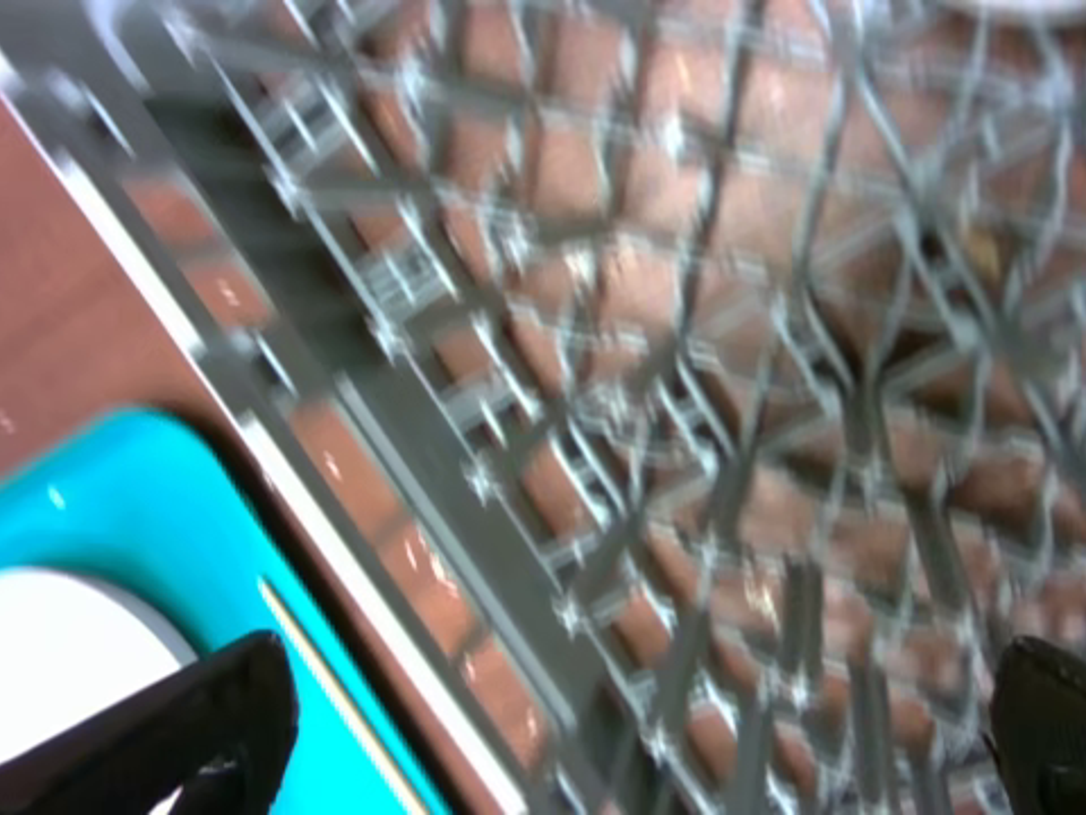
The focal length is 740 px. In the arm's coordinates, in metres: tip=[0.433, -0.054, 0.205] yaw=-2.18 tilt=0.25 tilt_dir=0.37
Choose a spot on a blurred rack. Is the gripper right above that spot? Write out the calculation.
Blurred rack: at (831, 340)
Where the gripper would land: (751, 352)
Error right in the image ~ 0.028 m
Error up in the image ~ 0.006 m
Image right, in the arm's axes = (cos(yaw), sin(yaw)) = (cos(-2.18), sin(-2.18)) = (-0.572, -0.820)
Image up, in the arm's axes = (-sin(yaw), cos(yaw)) = (0.820, -0.572)
Move = error right * image right + error up * image up = 0.028 * (-0.572, -0.820) + 0.006 * (0.820, -0.572) = (-0.011, -0.026) m
New position = tip + move = (0.433, -0.054) + (-0.011, -0.026) = (0.422, -0.080) m
Length of the move = sqrt((-0.011)**2 + (-0.026)**2) = 0.028 m
Lined up (within 0.02 m)? 0.028 >= 0.02, so no
